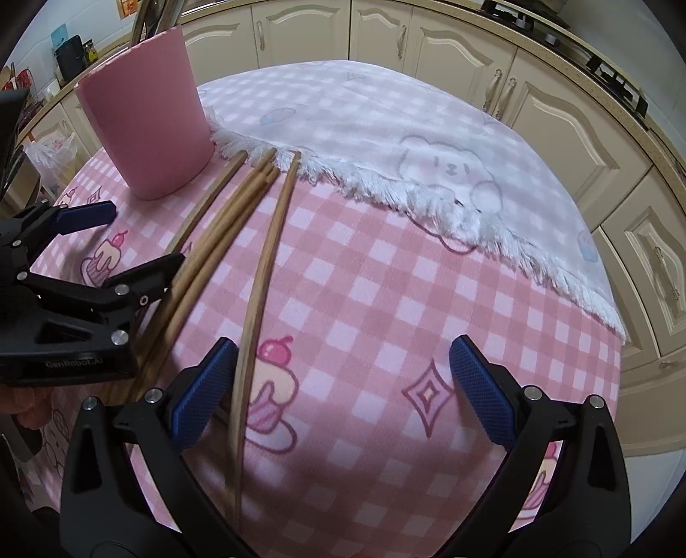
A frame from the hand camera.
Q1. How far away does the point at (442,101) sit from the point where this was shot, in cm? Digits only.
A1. 21.4

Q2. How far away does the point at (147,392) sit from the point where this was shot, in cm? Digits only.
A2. 6.3

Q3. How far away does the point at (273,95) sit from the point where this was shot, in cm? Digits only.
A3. 21.2

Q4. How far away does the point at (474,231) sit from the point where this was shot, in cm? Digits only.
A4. 13.6

